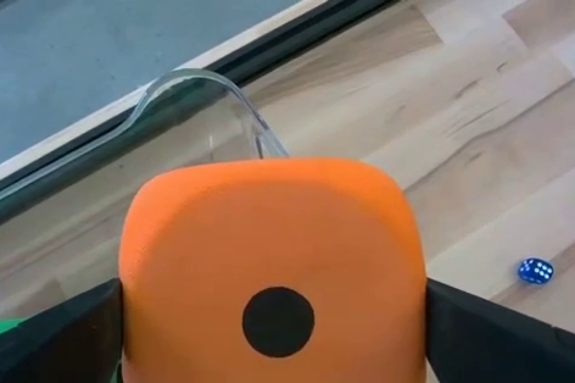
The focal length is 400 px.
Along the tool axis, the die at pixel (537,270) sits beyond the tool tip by 14.2 cm.
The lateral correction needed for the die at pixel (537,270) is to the right.
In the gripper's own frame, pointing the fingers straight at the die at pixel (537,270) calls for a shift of 19.4 cm right and 6.5 cm down.
